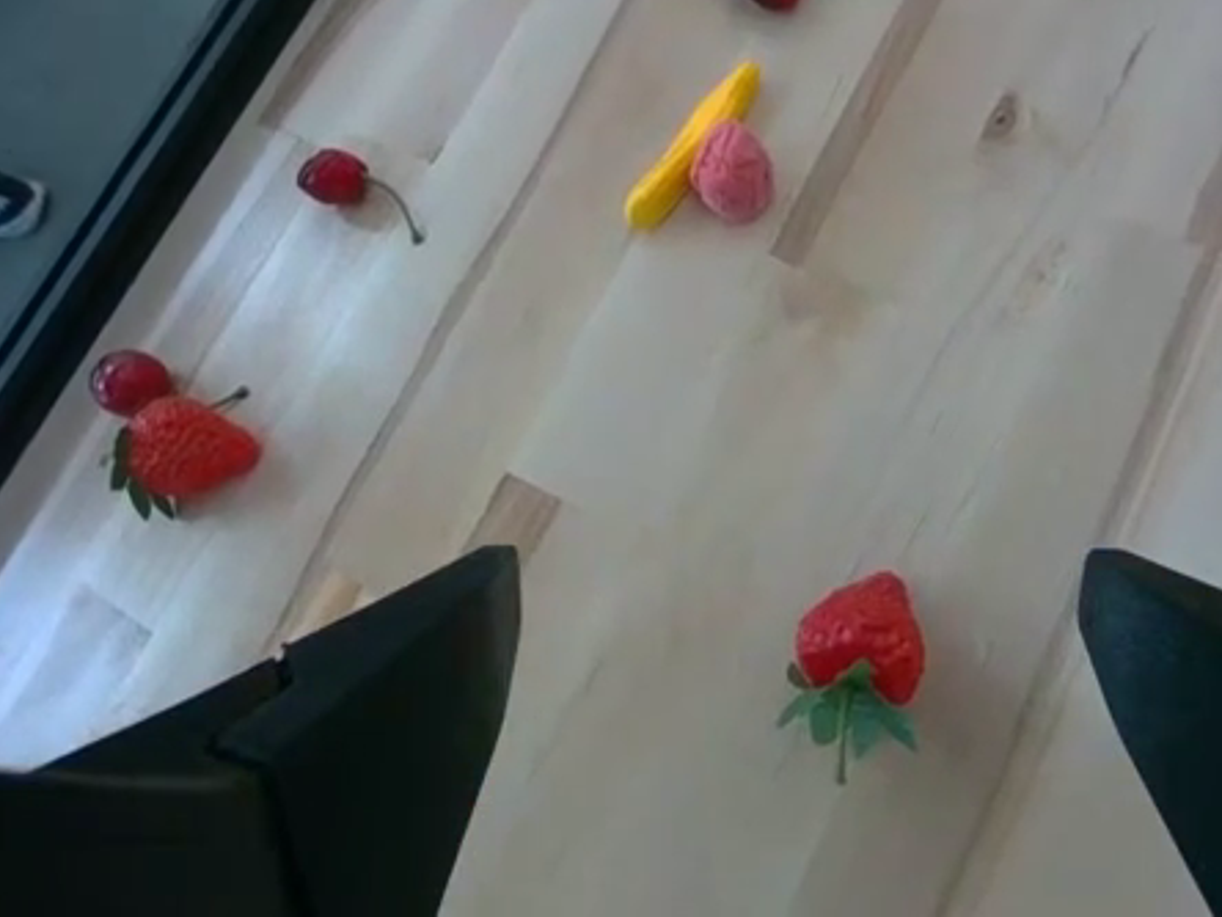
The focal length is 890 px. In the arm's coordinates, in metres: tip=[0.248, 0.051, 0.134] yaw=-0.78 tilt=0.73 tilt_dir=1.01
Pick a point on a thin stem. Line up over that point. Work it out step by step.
Thin stem: pixel (375, 183)
Going straight down, the gripper lands at: (861, 673)
Offset right in the picture ~ -0.165 m
Offset up in the picture ~ 0.178 m
Picture right, in the arm's axes = (cos(yaw), sin(yaw)) = (cos(-0.78), sin(-0.78)) = (0.711, -0.703)
Picture up, in the arm's axes = (-sin(yaw), cos(yaw)) = (0.703, 0.711)
Move = offset right * picture right + offset up * picture up = -0.165 * (0.711, -0.703) + 0.178 * (0.703, 0.711) = (0.008, 0.243) m
New position = tip + move = (0.248, 0.051) + (0.008, 0.243) = (0.256, 0.294) m
Distance to move = sqrt(0.008**2 + 0.243**2) = 0.243 m
Lined up before the move (within 0.02 m)? 0.243 >= 0.02, so no
